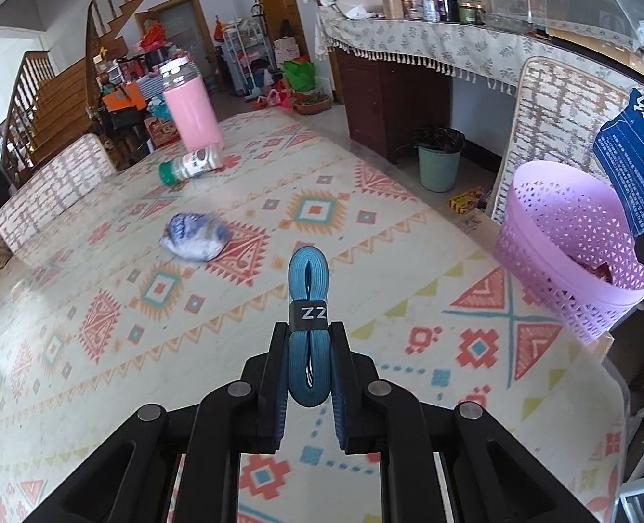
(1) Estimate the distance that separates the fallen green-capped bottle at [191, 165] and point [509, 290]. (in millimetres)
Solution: The distance is about 438mm.
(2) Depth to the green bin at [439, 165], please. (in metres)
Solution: About 1.342m.
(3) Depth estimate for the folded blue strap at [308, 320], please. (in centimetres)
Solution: 11.1cm.
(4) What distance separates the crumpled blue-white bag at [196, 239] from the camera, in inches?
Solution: Looks like 11.1in.
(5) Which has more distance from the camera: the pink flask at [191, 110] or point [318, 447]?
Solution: It would be the pink flask at [191, 110].
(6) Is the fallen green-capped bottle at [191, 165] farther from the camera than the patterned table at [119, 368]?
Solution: Yep
